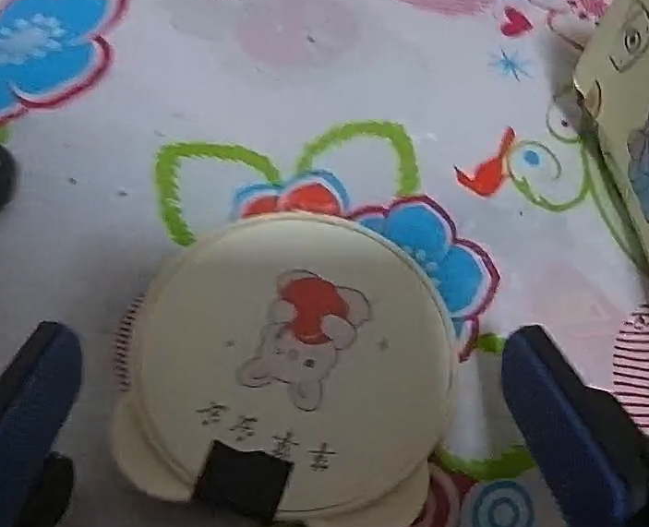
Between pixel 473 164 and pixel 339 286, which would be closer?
pixel 339 286

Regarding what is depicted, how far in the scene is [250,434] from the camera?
0.12 metres

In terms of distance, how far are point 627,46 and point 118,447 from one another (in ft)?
0.54

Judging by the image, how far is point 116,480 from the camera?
11.6cm

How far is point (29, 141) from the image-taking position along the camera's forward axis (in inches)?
6.36

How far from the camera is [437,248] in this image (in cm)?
14.9

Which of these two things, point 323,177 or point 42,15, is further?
point 42,15

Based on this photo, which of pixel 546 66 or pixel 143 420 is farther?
pixel 546 66

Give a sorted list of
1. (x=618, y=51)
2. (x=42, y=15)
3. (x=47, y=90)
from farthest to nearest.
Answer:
(x=42, y=15)
(x=47, y=90)
(x=618, y=51)

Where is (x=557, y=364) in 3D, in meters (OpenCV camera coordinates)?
(0.042, 0.019, 0.096)

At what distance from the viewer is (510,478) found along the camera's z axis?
12.0 centimetres

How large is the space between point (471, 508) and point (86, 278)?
110 mm

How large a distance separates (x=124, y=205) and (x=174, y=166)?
0.062 ft

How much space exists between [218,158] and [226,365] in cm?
6.7

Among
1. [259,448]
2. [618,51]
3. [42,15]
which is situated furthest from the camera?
[42,15]

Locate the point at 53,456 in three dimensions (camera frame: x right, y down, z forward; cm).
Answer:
(-5.5, 4.2, 10.4)

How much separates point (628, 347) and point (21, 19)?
9.68 inches

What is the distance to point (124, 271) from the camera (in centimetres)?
14.2

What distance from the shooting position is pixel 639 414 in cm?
12.7

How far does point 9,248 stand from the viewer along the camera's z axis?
142mm

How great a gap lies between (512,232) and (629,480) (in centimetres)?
9.6

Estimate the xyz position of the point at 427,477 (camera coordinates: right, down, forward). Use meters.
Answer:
(0.022, 0.046, 0.114)

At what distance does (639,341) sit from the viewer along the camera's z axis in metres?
0.14
